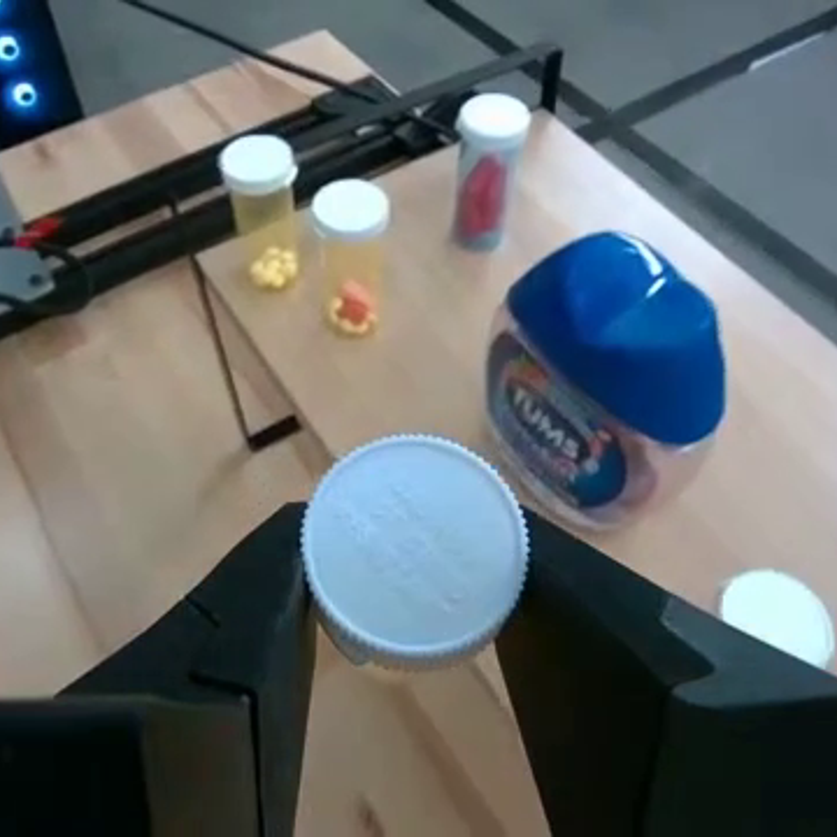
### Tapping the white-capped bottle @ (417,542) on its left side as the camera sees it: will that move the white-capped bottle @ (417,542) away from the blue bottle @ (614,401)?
no

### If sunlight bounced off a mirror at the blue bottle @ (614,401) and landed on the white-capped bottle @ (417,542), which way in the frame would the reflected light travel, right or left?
left

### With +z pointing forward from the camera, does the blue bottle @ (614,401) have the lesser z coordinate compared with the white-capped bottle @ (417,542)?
no

